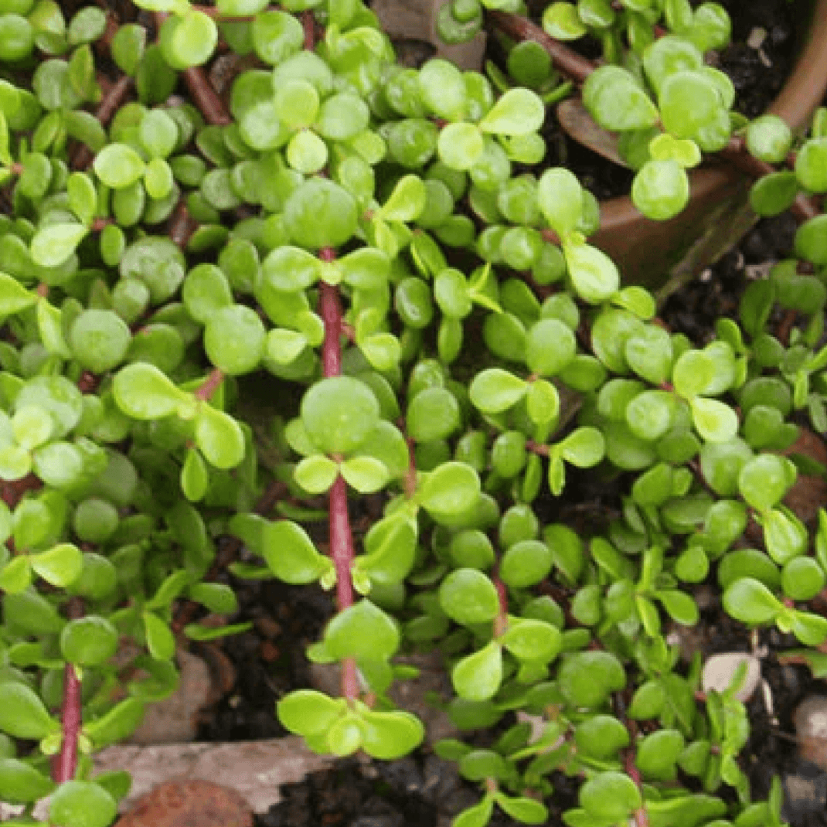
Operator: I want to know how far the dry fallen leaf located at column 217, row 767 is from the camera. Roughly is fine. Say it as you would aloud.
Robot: fifty-four centimetres
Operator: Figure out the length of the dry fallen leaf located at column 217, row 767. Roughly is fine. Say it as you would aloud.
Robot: six centimetres
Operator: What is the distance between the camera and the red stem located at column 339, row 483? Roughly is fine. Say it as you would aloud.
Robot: forty centimetres
